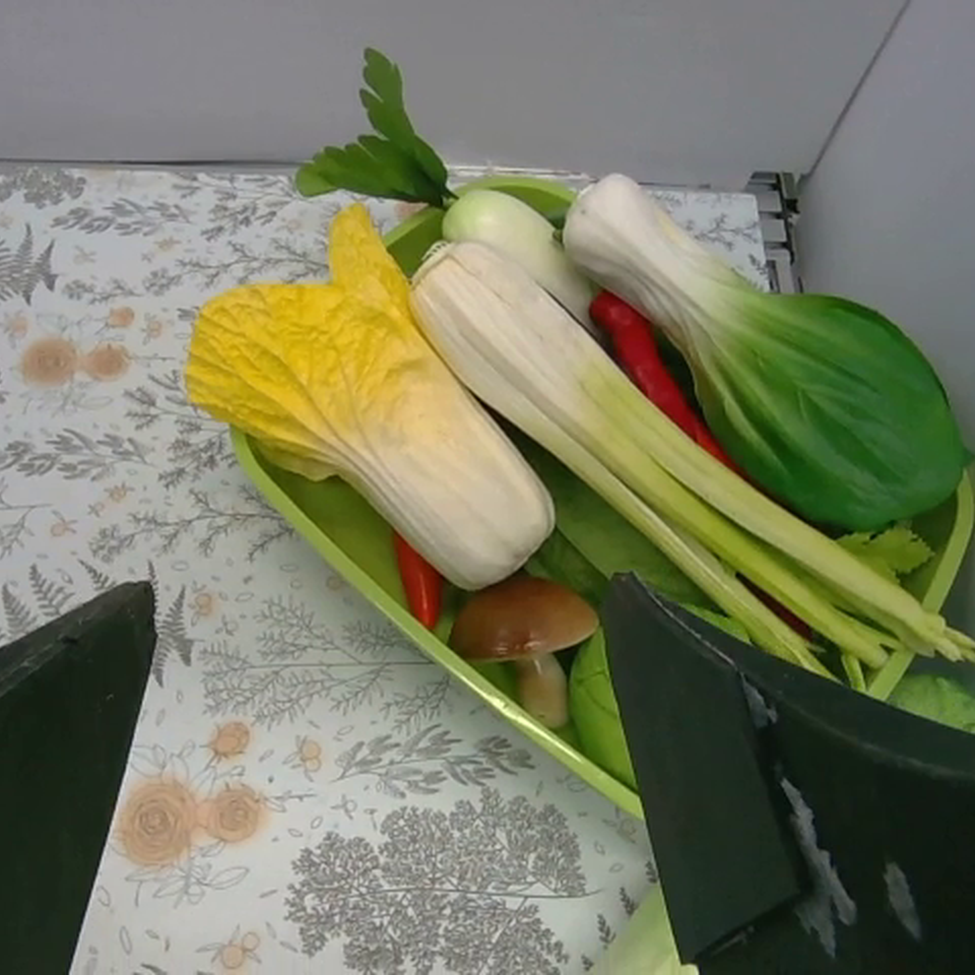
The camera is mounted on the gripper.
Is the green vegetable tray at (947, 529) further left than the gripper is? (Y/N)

N

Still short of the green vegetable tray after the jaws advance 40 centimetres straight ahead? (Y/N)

N

